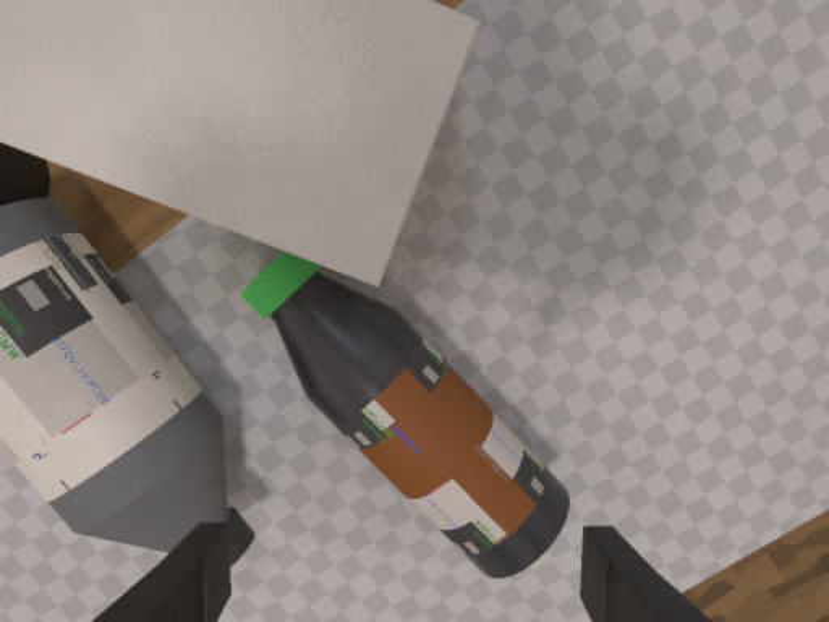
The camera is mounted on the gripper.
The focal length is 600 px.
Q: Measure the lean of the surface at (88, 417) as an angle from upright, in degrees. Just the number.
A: 67
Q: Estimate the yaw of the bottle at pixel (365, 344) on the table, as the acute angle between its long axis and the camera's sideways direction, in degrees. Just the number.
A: 47
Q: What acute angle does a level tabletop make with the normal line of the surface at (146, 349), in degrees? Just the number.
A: 10
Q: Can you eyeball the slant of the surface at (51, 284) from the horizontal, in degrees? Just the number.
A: 53
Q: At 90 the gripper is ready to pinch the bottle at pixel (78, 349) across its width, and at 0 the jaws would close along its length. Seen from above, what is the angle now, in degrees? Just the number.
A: 56
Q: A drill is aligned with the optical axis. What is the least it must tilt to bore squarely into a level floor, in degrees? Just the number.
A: 11
